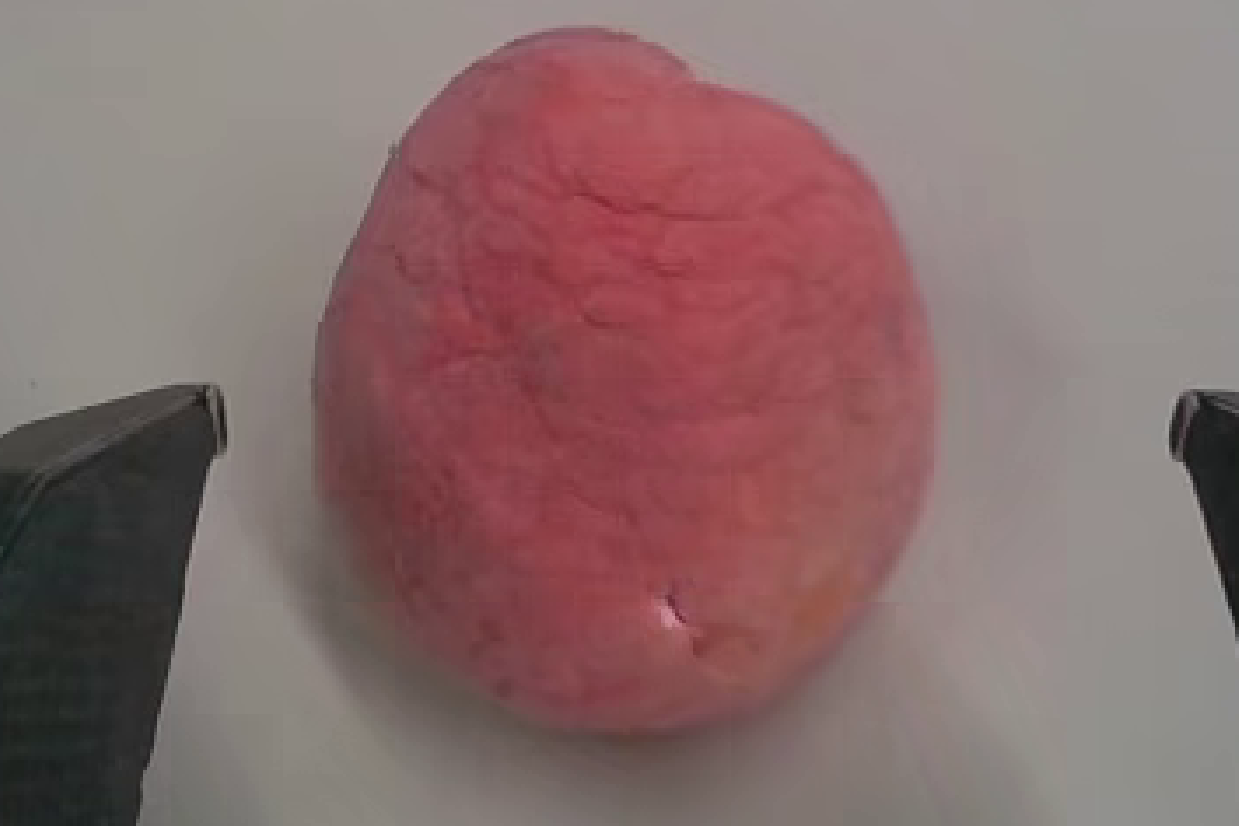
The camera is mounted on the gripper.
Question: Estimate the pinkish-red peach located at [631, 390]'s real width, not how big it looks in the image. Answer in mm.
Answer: 59 millimeters, roughly.

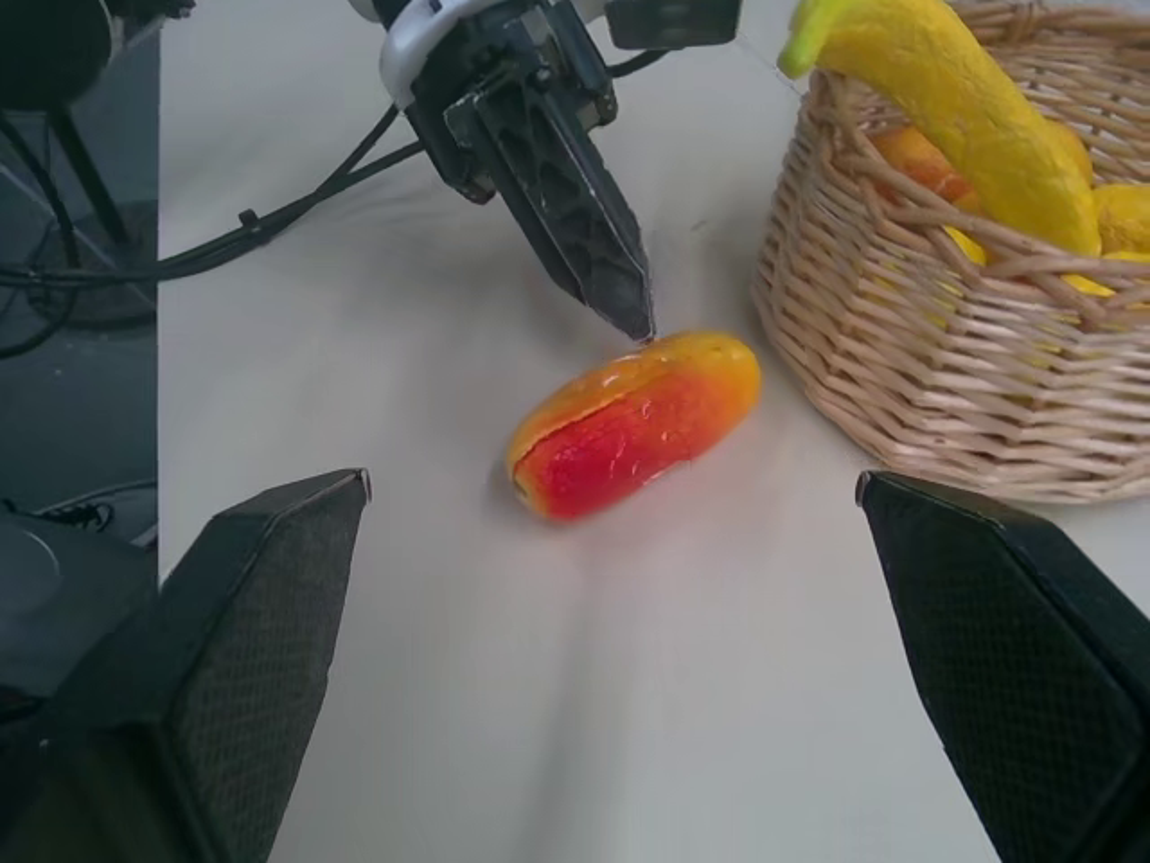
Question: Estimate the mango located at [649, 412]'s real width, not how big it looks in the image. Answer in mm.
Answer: 41 millimeters, roughly.

